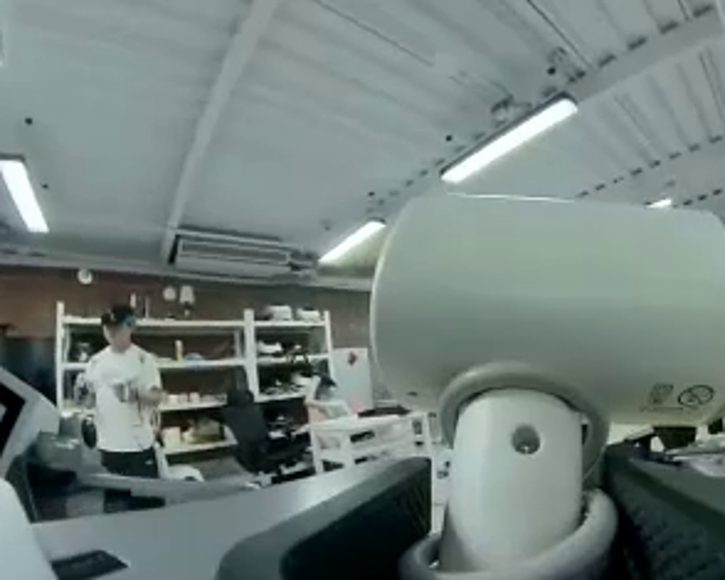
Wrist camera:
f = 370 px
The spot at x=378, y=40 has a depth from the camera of 6.6 ft.
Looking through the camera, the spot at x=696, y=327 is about 0.2 ft away.
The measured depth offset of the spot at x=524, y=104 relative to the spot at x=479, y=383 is 7.7 ft.
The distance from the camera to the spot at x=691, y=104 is 6.8 ft.
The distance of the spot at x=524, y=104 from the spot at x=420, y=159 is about 3.5 ft.
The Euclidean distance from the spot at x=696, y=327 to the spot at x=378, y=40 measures 7.9 ft.
